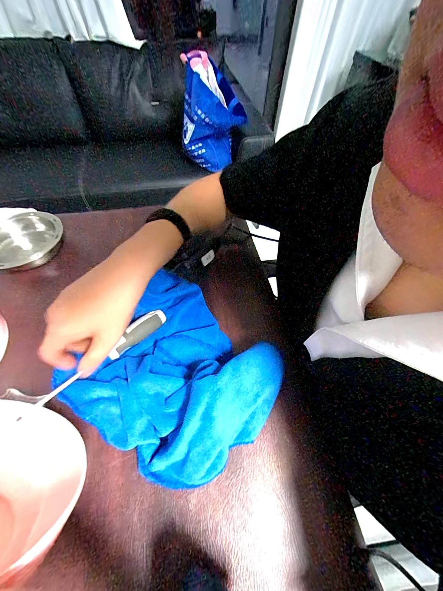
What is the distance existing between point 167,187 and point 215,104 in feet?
1.424

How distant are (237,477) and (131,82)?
120.8 centimetres

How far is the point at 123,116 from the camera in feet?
3.064

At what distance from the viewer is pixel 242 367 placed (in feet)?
0.842

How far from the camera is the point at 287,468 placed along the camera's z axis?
25.8cm

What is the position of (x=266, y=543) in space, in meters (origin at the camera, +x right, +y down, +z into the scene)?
(0.044, 0.245, 0.223)

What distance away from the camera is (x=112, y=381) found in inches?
10.62

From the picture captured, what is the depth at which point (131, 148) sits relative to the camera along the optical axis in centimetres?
109.7

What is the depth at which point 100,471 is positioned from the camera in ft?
0.807

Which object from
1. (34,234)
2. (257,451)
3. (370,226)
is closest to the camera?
(370,226)

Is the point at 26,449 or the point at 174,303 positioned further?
the point at 174,303

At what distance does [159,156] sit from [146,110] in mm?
193

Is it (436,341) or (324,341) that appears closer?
(436,341)

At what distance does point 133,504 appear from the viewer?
0.765 ft

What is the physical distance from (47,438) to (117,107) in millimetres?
1166

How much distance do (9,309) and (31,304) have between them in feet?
0.094

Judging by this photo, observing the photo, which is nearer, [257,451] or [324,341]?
[324,341]

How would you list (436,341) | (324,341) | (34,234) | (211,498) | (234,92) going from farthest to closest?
(234,92)
(34,234)
(211,498)
(324,341)
(436,341)

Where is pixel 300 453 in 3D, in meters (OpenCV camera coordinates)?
(0.102, 0.205, 0.292)

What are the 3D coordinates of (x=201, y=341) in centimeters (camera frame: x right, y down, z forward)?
(-2.8, 6.3, 30.9)

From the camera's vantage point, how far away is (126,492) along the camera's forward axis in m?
0.239

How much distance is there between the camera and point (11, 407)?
0.234m

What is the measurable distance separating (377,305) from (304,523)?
0.804ft
